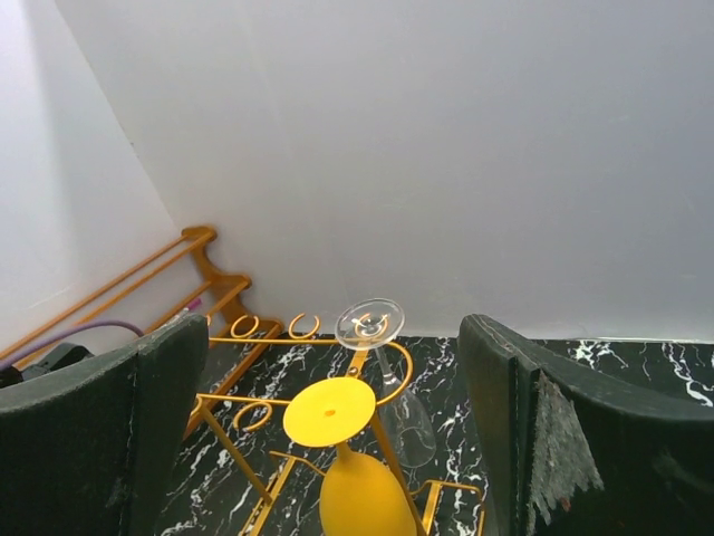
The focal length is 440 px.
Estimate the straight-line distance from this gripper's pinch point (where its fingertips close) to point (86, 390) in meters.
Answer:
0.08

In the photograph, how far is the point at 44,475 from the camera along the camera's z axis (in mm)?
69

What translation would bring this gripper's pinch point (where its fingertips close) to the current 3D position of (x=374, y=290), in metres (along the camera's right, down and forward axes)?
(0.043, 0.023, 0.796)

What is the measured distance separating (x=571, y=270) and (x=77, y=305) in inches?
36.35

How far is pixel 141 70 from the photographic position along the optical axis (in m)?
0.86

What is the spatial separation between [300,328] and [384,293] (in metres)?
0.26

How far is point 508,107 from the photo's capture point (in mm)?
662

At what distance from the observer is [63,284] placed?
834 millimetres

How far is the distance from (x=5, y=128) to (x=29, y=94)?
8.3 centimetres

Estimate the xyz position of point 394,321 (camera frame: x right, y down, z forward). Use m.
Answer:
(0.035, 0.047, 0.420)

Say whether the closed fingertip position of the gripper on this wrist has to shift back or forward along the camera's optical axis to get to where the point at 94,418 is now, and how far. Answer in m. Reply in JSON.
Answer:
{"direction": "back", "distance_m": 0.068}

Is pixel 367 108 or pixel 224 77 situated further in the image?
pixel 224 77

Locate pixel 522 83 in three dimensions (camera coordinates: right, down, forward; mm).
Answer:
(241, -276, 637)

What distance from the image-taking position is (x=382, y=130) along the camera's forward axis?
75.5cm

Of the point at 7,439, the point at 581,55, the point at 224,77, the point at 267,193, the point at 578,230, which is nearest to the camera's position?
the point at 7,439

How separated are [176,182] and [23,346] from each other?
17.41 inches

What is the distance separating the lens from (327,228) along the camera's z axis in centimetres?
90.9

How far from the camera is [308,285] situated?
1012 mm

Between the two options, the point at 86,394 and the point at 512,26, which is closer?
the point at 86,394

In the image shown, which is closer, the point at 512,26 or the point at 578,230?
the point at 512,26

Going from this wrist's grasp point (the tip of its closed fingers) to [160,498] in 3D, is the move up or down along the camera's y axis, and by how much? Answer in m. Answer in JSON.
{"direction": "down", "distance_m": 0.042}

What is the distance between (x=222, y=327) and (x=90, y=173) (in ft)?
1.55

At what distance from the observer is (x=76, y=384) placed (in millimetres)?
83

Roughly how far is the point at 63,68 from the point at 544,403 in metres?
1.06

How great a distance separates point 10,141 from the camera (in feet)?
2.51

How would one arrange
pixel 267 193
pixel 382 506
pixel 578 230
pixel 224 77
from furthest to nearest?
pixel 267 193 → pixel 224 77 → pixel 578 230 → pixel 382 506

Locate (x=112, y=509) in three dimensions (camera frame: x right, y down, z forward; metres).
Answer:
(-0.050, 0.048, 0.089)
